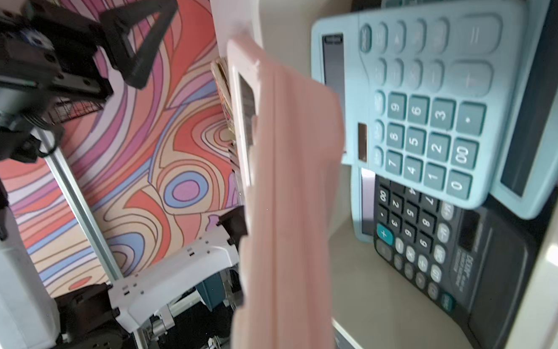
point (214, 229) depth value (m):
0.51
closer to camera (point (228, 245) vs point (466, 162)):
point (466, 162)
point (526, 111) distance from viewpoint (m):
0.15
point (4, 112) distance from lens (m):
0.24
point (8, 286) → point (526, 111) length (m):
0.47
point (262, 117) z-depth (m):
0.08
